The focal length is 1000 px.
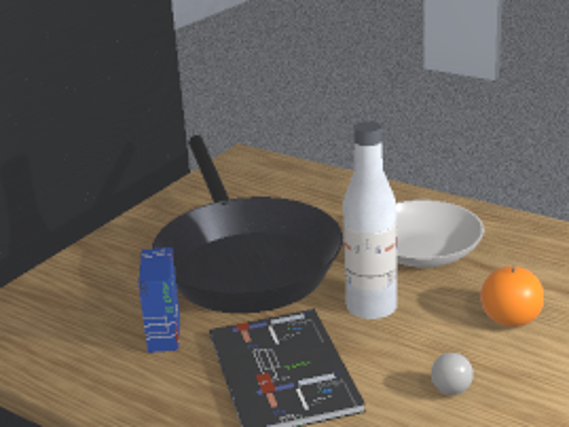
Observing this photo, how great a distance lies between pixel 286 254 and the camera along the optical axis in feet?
4.288

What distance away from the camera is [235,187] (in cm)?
149.9

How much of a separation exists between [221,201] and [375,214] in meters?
0.313

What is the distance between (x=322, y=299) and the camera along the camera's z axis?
121.7 centimetres

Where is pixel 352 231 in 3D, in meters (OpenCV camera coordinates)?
(0.076, 0.020, 1.129)

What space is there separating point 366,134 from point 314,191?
398 mm

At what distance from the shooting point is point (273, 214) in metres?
1.359

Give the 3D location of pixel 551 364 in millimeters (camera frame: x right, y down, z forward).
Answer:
(285, 161, 1080)

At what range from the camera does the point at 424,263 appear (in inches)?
48.34

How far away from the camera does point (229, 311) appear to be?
119.8cm

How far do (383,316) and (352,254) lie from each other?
0.088 metres

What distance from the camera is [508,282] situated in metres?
1.114

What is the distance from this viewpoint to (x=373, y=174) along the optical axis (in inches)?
43.40

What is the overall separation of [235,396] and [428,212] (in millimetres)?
433

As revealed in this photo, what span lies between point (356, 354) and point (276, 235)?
28.3 centimetres

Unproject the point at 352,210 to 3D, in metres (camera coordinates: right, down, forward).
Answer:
(0.076, -0.004, 1.117)

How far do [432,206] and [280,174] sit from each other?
278 mm

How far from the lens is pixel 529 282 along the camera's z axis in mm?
1115
